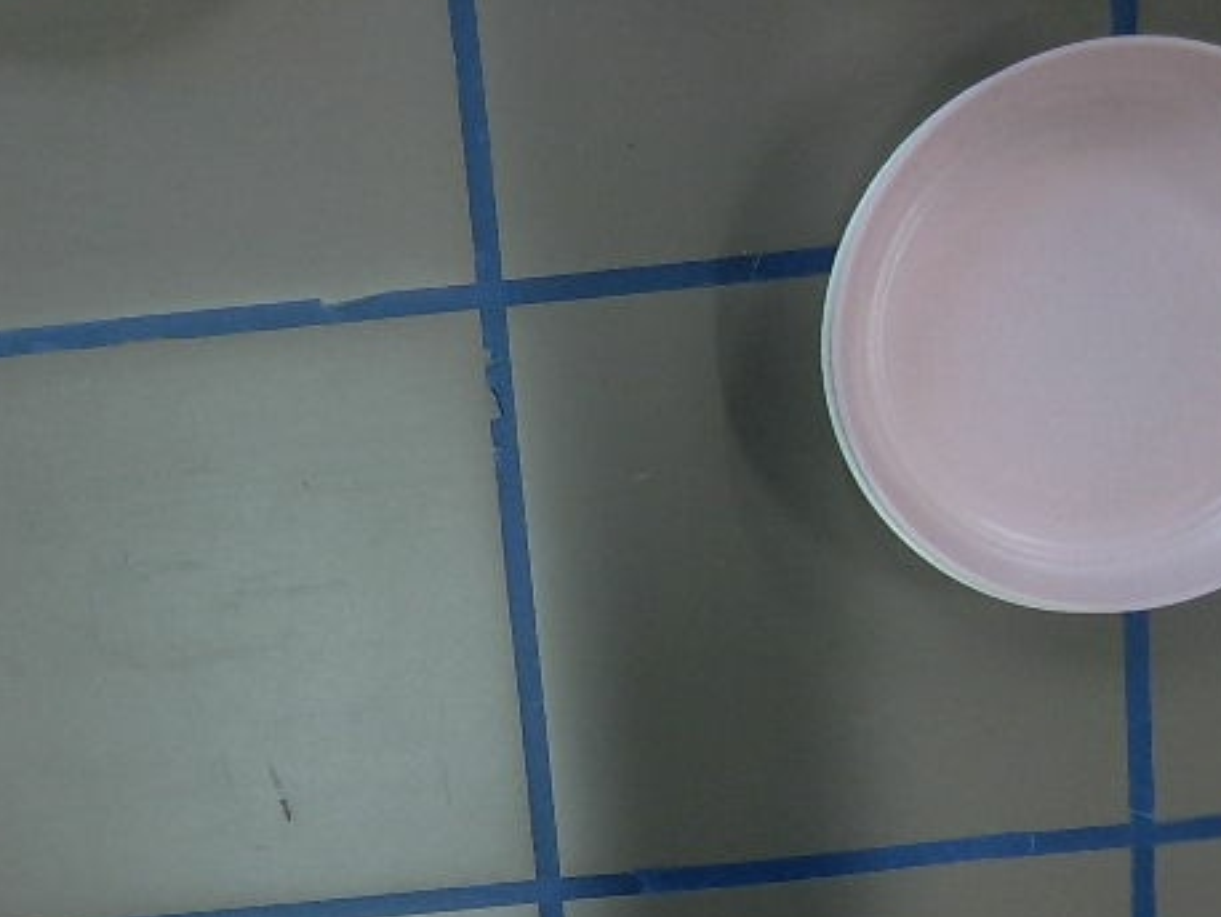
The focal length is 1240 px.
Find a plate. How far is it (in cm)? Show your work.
Position in the image: (1105, 307)
Edge pixels: (1105, 41), (1105, 609)
Span in the image = 609 - 41 = 568 px
True span ≈ 20.3 cm
Distance = focal length · true span / span in the image = 1240 · 20.3 / 568 = 44.3 cm
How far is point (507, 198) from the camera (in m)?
0.464
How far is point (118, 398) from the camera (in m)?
0.475
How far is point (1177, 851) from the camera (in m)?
0.503
